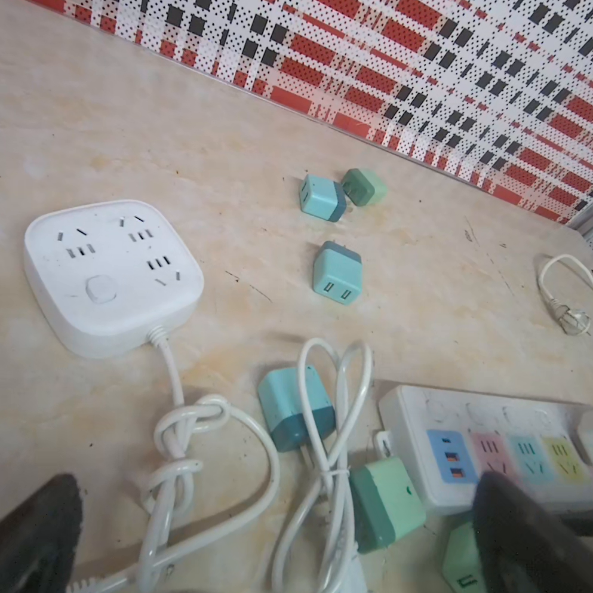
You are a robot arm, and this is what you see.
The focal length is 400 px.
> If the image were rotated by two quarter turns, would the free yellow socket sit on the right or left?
left
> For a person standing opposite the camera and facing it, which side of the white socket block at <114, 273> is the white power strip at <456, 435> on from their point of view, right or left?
left
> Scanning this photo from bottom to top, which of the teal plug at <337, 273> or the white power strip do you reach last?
the teal plug
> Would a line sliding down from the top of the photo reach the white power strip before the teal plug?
no
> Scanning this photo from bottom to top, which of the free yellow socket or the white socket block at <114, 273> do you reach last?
the white socket block
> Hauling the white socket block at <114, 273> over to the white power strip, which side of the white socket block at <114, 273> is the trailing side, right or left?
left
